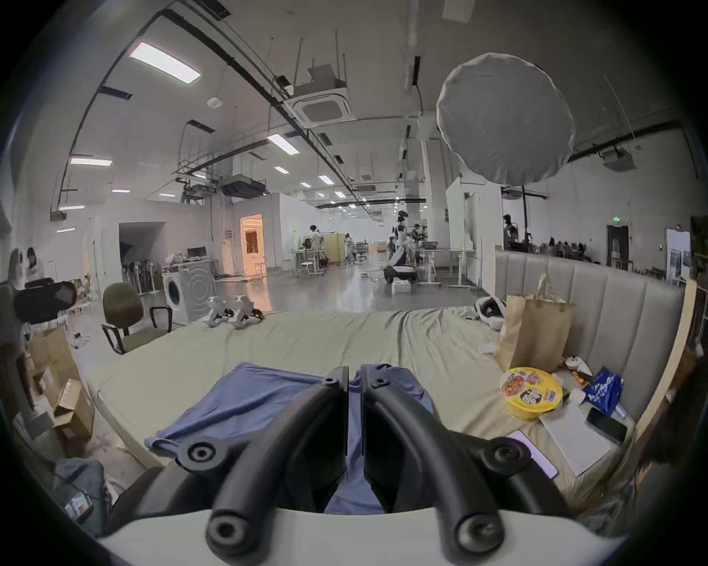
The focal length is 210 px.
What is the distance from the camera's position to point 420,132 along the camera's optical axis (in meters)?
3.998

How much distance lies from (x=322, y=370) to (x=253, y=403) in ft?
0.846

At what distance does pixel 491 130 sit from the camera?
31.47 inches

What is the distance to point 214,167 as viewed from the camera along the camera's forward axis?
5750 millimetres

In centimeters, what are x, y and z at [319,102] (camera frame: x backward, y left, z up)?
(-250.7, 55.3, 290.2)

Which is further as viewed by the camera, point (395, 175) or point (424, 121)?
point (395, 175)

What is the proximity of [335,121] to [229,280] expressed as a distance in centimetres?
578.5

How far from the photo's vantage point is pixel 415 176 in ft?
21.940

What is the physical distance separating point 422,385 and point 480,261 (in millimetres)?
3476

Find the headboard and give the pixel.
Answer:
[574, 299]

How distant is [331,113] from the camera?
9.398ft

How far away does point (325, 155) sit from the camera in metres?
6.147

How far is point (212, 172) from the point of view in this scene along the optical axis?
19.103 ft

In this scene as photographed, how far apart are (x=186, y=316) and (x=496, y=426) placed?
3.129m

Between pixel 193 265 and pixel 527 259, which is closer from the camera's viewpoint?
pixel 527 259

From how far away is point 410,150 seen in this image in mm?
6366

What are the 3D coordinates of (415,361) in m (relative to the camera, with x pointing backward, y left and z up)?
(-0.689, -0.218, -0.275)

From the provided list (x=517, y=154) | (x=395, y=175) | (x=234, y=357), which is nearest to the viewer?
(x=234, y=357)
